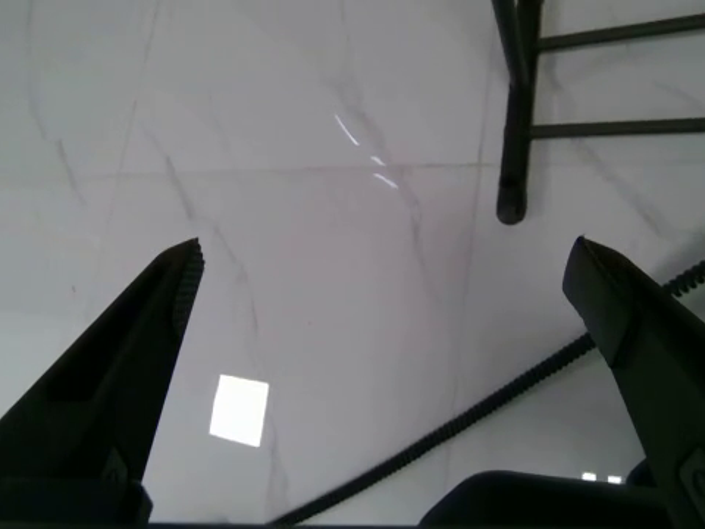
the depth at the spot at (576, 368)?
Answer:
approximately 0.639 meters
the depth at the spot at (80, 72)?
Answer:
approximately 1.203 meters
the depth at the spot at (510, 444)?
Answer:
approximately 0.653 meters
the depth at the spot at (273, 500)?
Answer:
approximately 0.768 meters
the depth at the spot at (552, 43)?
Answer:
approximately 0.735 meters
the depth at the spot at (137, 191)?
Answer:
approximately 1.030 meters
